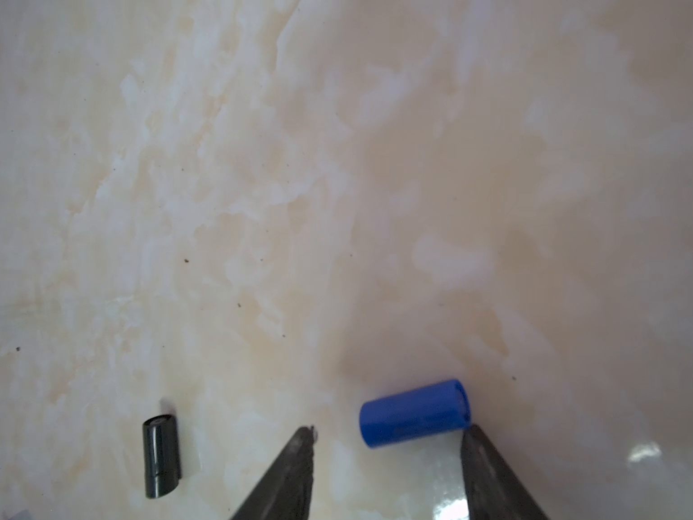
[INFO] the blue pen cap near [423, 412] horizontal side vs hand: right
[INFO] the black cap near [162, 464] horizontal side vs hand: left
[INFO] the black cap near [162, 464] distance along gripper axis (millimeters): 34
[INFO] gripper advance to level with the blue pen cap near [423, 412] (millimeters): 6
[INFO] gripper line to the black cap near [162, 464], vertical (wrist cam) (millimeters; count down as positive): 62
